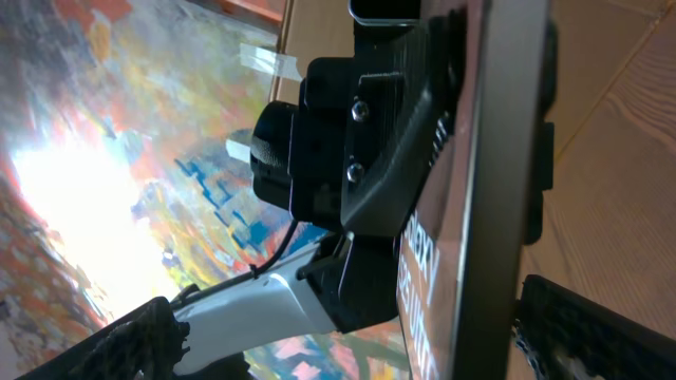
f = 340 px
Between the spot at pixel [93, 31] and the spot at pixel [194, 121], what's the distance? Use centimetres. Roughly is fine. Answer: 35 centimeters
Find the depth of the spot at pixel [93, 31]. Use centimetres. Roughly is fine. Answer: 89 centimeters
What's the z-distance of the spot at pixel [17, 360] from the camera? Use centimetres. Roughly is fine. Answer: 244 centimeters
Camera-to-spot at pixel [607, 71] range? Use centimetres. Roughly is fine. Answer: 57 centimeters
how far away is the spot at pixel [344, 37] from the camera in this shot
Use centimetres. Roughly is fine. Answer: 69 centimeters
